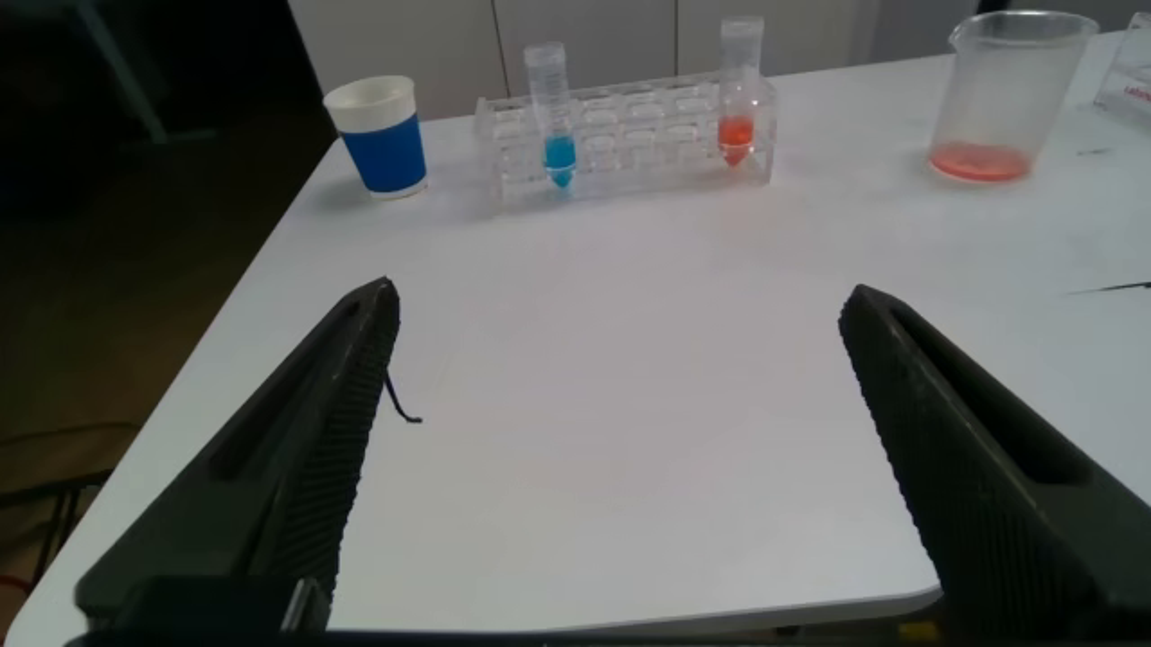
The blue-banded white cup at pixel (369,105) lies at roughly 18.6 inches from the camera.
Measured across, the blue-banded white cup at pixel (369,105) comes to 2.4 inches.
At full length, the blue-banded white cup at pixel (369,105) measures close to 4.2 inches.
